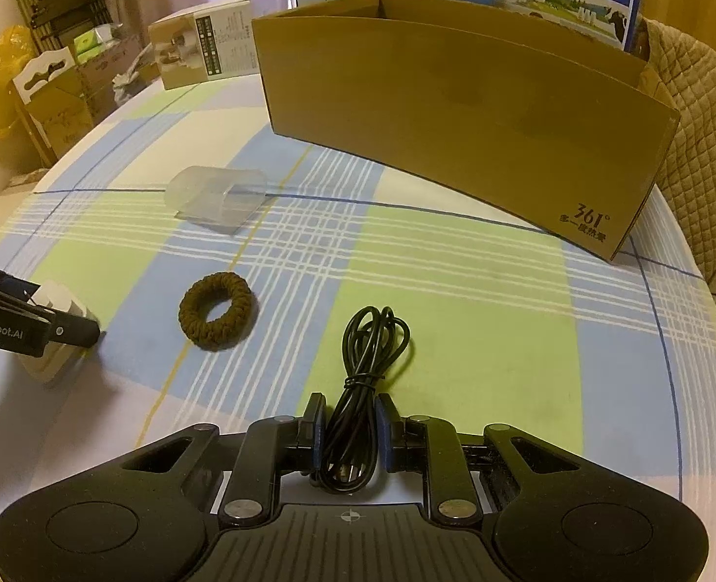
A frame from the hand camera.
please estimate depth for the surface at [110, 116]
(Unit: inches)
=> Around 18.6 in.
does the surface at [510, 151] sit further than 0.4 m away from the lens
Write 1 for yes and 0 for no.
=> 0
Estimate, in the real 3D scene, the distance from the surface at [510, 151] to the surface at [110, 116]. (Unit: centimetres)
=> Around 62.2 cm.
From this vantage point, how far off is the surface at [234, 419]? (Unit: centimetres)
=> Around 16.7 cm.
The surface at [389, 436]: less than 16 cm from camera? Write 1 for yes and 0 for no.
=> 1
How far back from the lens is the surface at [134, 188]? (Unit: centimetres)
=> Around 31.4 cm.
